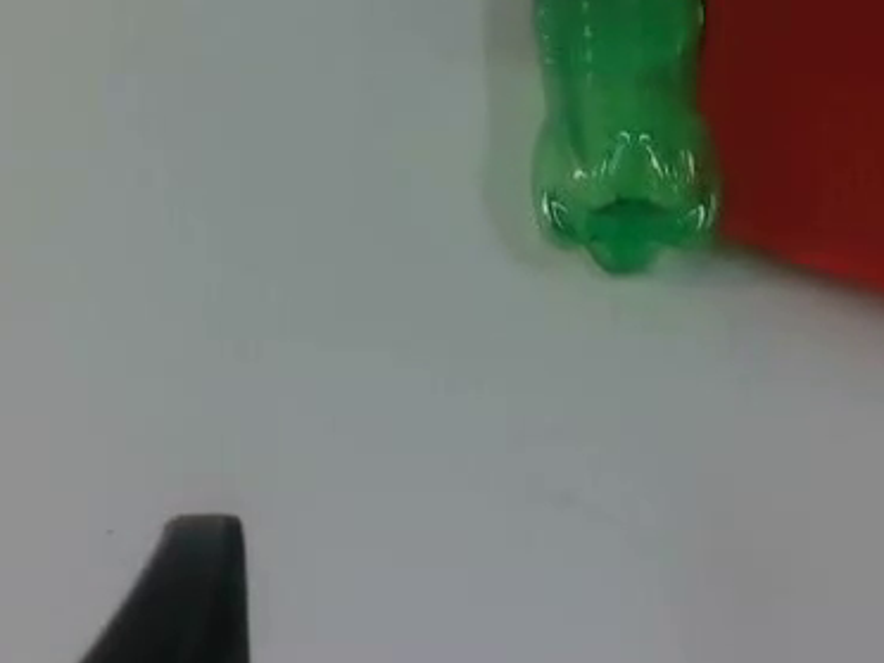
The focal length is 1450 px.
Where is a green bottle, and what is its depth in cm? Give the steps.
Pixel: (623, 169)
Edges: (536, 19), (702, 5)
Apparent span = √((702 - 536)² + (19 - 5)²) = 167 px
True span ≈ 5.8 cm
Distance = focal length × true span / apparent span = 1450 × 5.8 / 167 = 50.4 cm
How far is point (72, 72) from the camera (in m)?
0.551
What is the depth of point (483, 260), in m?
0.501
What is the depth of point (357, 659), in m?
0.417
